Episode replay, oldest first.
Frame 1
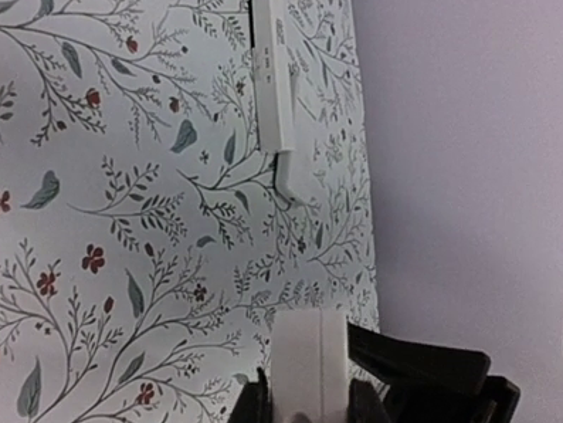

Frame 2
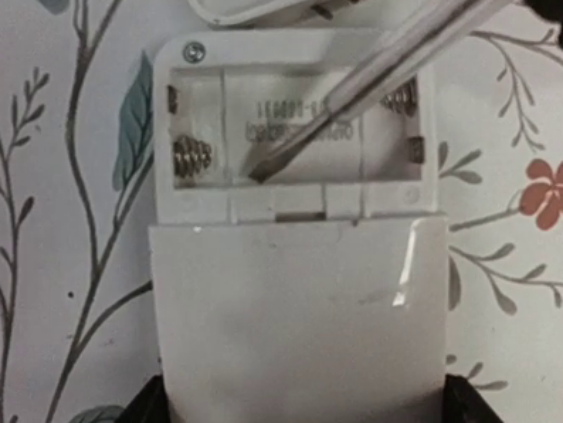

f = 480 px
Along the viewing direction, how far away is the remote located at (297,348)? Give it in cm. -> 8.5 centimetres
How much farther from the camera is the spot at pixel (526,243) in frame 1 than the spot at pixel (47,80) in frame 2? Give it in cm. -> 59.6 centimetres
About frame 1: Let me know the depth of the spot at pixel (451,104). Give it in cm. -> 73.5 centimetres
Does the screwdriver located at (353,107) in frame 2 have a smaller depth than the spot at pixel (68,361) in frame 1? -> yep
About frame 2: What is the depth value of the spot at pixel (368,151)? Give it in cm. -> 9.0 centimetres
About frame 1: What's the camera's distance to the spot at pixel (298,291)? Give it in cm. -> 49.8 centimetres
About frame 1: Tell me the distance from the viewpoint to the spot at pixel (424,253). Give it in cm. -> 76.6 centimetres
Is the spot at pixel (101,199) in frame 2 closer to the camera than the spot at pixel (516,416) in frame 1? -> yep
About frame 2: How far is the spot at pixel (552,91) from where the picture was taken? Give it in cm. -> 9.8 centimetres
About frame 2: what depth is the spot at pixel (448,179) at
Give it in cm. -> 10.0 centimetres
